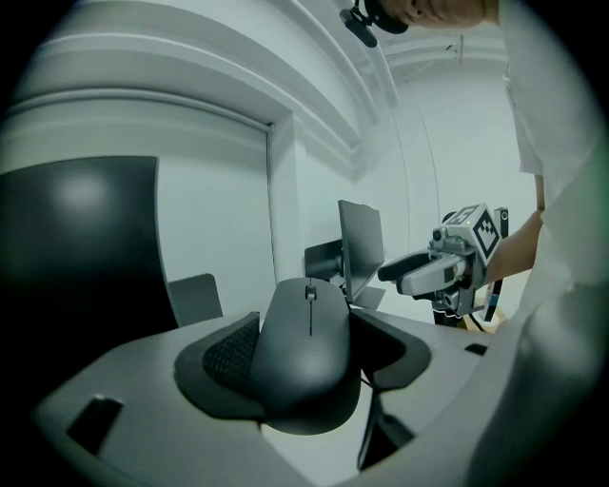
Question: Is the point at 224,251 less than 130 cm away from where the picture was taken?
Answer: Yep

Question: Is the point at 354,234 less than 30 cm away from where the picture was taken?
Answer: Nope

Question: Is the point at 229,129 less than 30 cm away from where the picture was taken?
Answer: Nope

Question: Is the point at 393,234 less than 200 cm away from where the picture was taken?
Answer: Yep

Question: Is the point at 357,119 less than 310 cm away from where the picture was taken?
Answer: Yep

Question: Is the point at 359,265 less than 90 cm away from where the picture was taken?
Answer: Yep

